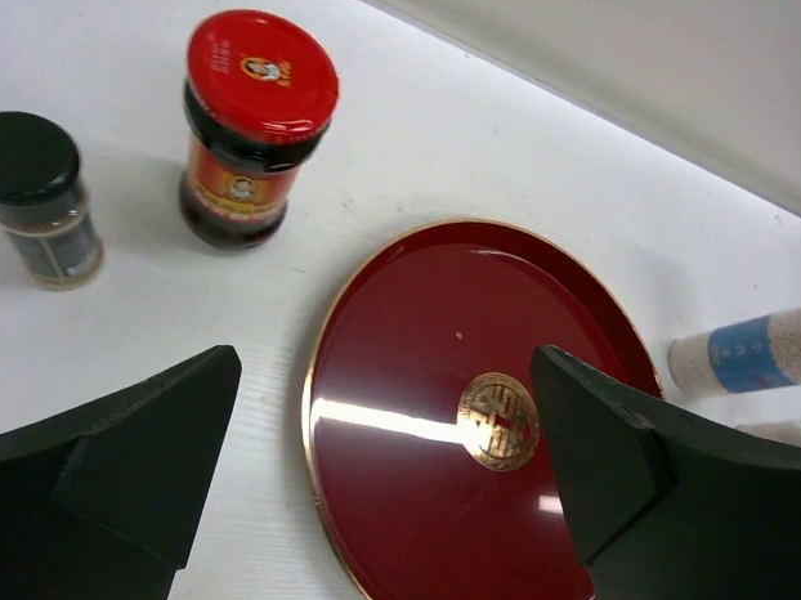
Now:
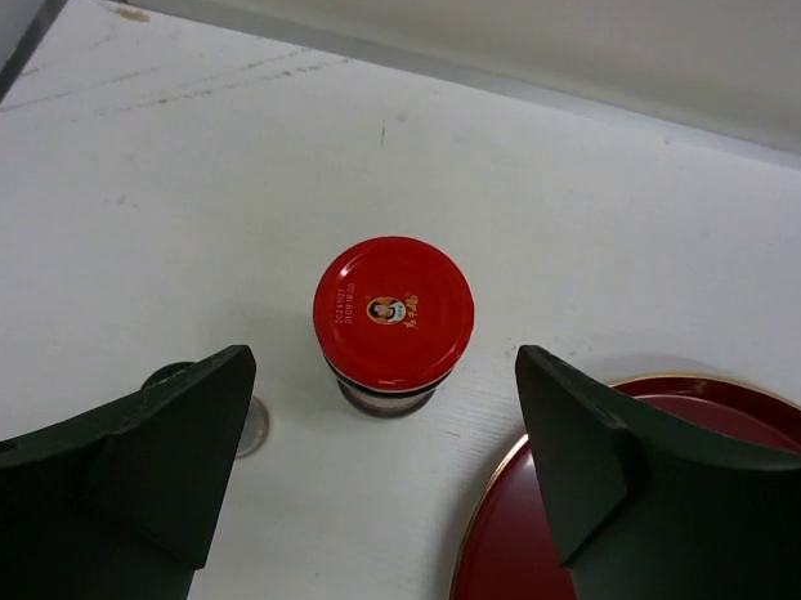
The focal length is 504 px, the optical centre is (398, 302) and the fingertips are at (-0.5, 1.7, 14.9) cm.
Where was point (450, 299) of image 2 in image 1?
[319, 72]
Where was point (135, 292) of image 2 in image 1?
out of view
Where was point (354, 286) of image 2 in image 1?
[229, 43]
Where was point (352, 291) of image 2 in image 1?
[227, 47]
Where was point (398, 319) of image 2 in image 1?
[272, 78]
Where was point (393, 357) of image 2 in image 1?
[266, 107]
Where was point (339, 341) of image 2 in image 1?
[215, 85]
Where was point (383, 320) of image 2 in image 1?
[257, 76]
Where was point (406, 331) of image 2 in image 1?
[279, 88]
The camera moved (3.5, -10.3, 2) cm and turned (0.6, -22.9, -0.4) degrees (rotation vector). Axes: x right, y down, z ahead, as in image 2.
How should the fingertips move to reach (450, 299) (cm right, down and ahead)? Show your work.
Match in image 1: (319, 72)
Lens distortion: small
With the camera's turn undone = (319, 72) rotated by (-0.6, 22.9, 0.4) degrees = (525, 74)
Parallax in y = 74 - 299 = -225 px
Pixels from centre = 74 - 302 = -228 px
Depth = (focal length * move down - pixels from centre * move ahead) / parallax = (504 * (-10.3) - (-228) * 2) / (-225) = (-5191.2 - (-456)) / (-225) = -4735.2 / (-225) = 21.0 cm
Right of the camera = (x - centre x) * depth / focal length = (450 - 398) * 21.0 / 504 = 2.2 cm
Down from the camera = (y - centre y) * depth / focal length = (299 - 302) * 21.0 / 504 = -0.1 cm
Offset = (right, down, depth) - fingertips = (2.2, -0.1, 21.0) - (-0.5, 1.7, 14.9) = (2.7, -1.8, 6.1) cm
Between the fingers? no
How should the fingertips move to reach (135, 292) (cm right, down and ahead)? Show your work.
Match in image 1: out of view, so can't triangulate
Depth by eye: about 34.2 cm
Right of the camera: about -18.0 cm
Down from the camera: about -0.6 cm
Offset = (right, down, depth) - fingertips = (-18.0, -0.6, 34.2) - (-0.5, 1.7, 14.9) = (-17.5, -2.3, 19.3) cm
Between the fingers? no
